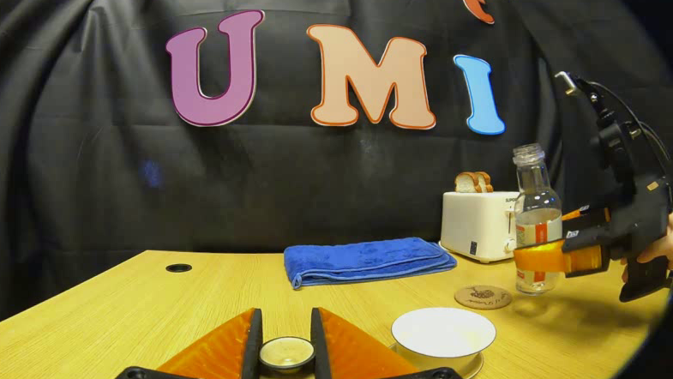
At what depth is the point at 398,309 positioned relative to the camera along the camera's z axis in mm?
333

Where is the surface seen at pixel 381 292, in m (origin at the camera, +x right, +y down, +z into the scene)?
(0.075, 0.182, 0.400)

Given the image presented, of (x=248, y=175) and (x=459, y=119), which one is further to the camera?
(x=459, y=119)

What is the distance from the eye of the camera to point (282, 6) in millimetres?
586

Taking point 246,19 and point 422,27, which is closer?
point 246,19

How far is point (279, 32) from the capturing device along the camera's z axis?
58.7 centimetres

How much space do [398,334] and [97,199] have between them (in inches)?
27.63

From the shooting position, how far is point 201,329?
0.242 meters

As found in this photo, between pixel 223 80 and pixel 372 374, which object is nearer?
pixel 372 374

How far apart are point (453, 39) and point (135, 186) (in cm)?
103.8

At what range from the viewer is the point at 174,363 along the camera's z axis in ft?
0.216

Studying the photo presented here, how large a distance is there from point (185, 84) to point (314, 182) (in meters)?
0.412

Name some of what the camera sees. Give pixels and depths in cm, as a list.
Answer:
- wood-grain worktop (126, 308): 24.7 cm
- folded towel (366, 260): 51.8 cm

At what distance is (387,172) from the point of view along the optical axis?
663 millimetres

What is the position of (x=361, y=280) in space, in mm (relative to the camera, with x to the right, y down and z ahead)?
(47, 176, 446)

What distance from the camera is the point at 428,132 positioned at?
2.240 ft

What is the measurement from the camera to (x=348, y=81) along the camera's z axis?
62.6 cm

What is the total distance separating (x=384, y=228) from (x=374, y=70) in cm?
45.0
